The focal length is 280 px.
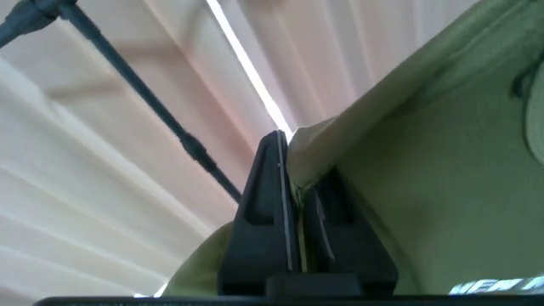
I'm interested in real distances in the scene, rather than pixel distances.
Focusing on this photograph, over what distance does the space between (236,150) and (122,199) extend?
0.357m

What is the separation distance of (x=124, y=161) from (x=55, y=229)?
385 mm

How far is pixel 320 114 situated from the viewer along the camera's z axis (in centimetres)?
76.7

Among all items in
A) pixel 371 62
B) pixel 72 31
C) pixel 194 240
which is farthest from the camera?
pixel 194 240

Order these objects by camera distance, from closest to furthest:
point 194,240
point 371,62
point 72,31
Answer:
point 72,31, point 371,62, point 194,240

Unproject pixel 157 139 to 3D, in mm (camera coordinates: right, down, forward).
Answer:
(-272, -30, 687)

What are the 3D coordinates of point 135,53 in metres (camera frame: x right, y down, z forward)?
(-0.250, -0.187, 0.526)

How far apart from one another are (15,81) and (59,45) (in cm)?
11.0

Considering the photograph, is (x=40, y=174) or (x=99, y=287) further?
(x=99, y=287)

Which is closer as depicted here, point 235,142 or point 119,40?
point 119,40

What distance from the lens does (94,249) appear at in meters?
0.935

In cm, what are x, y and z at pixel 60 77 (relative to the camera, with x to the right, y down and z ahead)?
(-39.5, -14.1, 52.9)

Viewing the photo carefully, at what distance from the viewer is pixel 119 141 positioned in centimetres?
64.4

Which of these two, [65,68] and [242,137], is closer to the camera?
[65,68]

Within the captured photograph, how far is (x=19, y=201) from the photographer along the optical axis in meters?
0.733

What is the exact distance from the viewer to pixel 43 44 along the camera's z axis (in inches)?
19.26

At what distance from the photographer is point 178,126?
45.8 centimetres

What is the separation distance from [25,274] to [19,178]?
527 mm

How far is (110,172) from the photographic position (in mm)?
718

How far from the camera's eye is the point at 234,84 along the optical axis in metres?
0.640

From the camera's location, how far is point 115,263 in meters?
1.018

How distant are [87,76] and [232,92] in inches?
11.59

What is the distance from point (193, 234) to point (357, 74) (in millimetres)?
761
